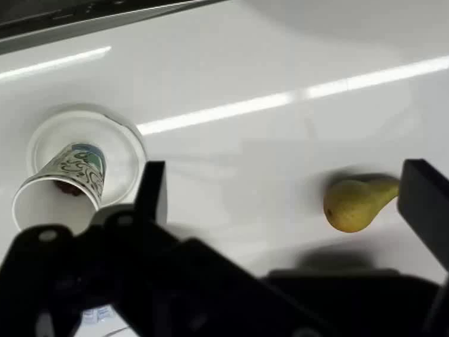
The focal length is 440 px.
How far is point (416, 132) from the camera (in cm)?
55.3
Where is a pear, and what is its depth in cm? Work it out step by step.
Location: (356, 199)
Endpoints: (323, 206), (386, 204)
Apparent span = √((386 - 323)² + (206 - 204)²) = 63 px
True span ≈ 7.7 cm
Depth = focal length × true span / apparent span = 440 × 7.7 / 63 = 53.8 cm
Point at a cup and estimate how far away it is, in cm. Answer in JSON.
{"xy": [59, 196], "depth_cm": 52.8}
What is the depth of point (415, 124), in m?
0.55
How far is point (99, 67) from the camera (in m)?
0.52
